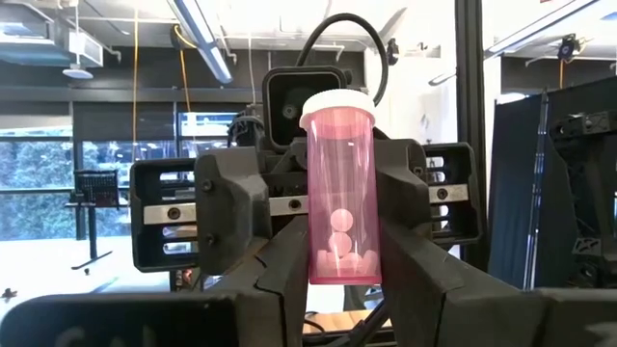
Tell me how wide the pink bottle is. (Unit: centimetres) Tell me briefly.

Something like 2.1 centimeters.

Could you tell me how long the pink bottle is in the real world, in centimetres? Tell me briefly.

Roughly 6.1 centimeters at its longest.

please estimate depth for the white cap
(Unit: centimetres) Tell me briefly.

It's about 10.3 centimeters away.

